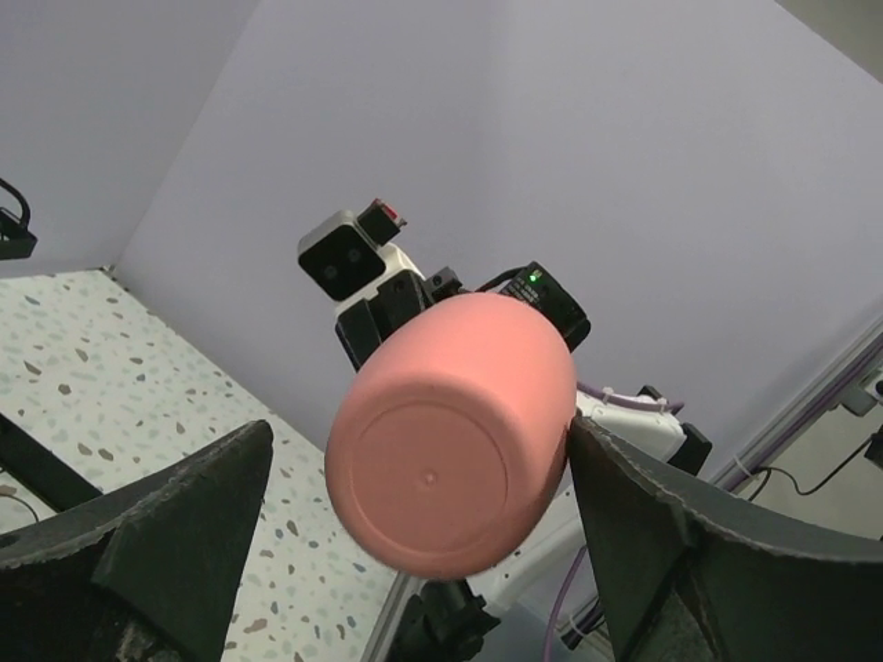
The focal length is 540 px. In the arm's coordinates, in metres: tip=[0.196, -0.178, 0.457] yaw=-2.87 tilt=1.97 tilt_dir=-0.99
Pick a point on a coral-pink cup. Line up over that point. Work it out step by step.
Coral-pink cup: at (446, 454)
Spot straight below the gripper: (420, 424)
Error right in the image ≈ 0.003 m
Error up in the image ≈ -0.024 m
Image right, in the arm's axes = (cos(yaw), sin(yaw)) = (cos(-2.87), sin(-2.87)) = (-0.963, -0.268)
Image up, in the arm's axes = (-sin(yaw), cos(yaw)) = (0.268, -0.963)
Move = error right × image right + error up × image up = 0.003 × (-0.963, -0.268) + (-0.024) × (0.268, -0.963) = (-0.009, 0.022) m
Goal = tip + move = (0.196, -0.178) + (-0.009, 0.022) = (0.187, -0.156) m
Length of the move = √((-0.009)² + 0.022²) = 0.024 m
Lined up already (within 0.02 m)? 0.024 ≥ 0.02, so no
